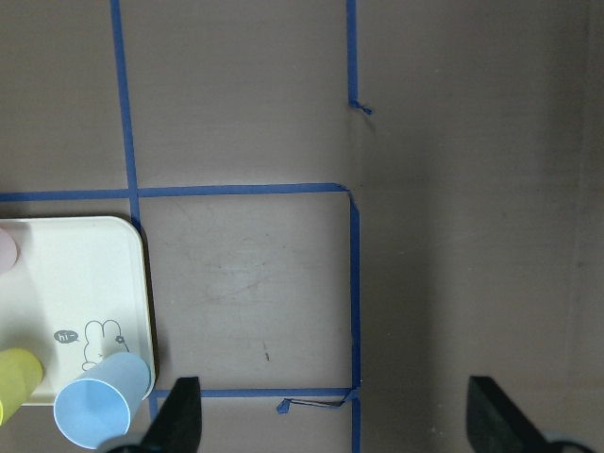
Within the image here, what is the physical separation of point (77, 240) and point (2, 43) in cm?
21.6

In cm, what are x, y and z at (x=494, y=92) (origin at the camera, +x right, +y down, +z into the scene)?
(19.4, -13.8, 44.6)

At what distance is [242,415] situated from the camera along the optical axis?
516mm

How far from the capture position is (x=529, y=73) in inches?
17.38

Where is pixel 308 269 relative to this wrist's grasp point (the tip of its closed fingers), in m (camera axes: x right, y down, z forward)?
(-0.008, -0.012, 0.323)

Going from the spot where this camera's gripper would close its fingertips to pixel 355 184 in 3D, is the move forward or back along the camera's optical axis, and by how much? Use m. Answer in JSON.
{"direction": "forward", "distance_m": 0.305}

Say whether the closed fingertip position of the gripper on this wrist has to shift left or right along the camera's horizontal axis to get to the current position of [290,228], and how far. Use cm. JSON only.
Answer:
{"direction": "left", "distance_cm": 2.8}

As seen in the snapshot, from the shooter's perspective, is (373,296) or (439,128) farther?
(373,296)

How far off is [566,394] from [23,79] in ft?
2.265

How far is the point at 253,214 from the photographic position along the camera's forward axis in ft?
1.556

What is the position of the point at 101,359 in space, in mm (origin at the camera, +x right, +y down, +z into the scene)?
(-236, 152, 510)

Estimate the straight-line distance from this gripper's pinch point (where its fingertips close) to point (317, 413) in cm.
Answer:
38.7

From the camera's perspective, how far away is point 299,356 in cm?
50.1

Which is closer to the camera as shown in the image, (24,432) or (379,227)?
(379,227)

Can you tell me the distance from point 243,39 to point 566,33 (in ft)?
1.059

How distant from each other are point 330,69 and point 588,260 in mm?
344

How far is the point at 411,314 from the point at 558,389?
0.193m

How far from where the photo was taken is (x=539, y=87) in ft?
1.455

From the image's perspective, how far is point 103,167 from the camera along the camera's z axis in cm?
47.0

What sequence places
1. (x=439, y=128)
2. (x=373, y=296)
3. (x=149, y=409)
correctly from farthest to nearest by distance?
(x=149, y=409) > (x=373, y=296) > (x=439, y=128)

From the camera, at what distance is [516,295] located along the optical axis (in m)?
0.482

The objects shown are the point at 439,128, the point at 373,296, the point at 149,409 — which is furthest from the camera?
the point at 149,409

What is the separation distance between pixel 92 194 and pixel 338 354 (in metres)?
0.324

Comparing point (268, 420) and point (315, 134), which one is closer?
point (315, 134)

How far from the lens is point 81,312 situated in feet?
1.636

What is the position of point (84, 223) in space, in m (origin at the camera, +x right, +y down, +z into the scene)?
(-0.240, -0.006, 0.478)

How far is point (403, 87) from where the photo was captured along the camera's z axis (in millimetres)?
447
